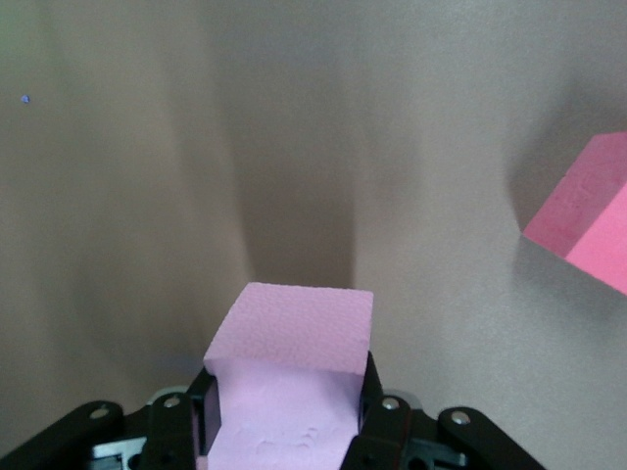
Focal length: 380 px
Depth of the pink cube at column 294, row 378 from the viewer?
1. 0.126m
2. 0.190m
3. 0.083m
1. 0.126m
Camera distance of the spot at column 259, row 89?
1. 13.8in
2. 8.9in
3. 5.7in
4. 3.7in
2. 8.9in
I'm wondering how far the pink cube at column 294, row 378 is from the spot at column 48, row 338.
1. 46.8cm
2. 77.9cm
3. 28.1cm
3. 28.1cm
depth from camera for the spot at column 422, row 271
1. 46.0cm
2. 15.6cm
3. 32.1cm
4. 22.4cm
4. 22.4cm
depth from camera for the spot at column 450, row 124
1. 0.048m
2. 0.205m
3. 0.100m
2. 0.205m
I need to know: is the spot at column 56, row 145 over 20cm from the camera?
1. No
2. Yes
2. Yes
